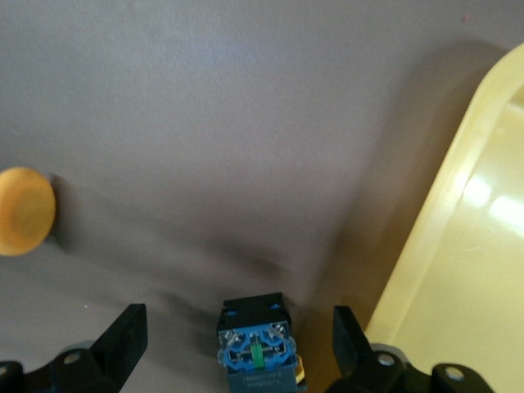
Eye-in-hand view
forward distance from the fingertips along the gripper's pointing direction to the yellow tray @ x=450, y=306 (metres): 0.016
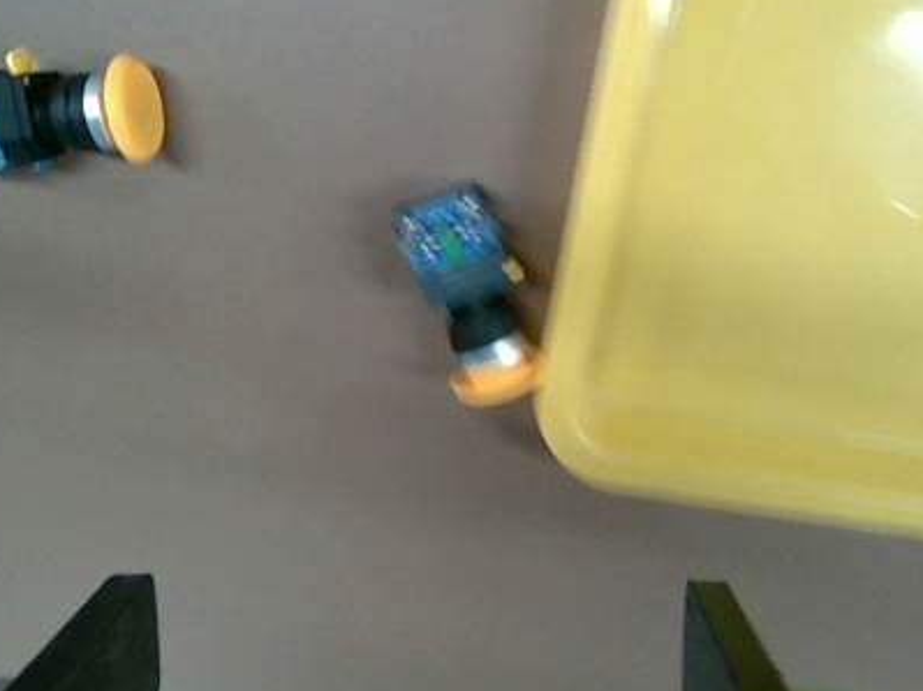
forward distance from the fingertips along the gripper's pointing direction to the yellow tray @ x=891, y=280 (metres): 0.209
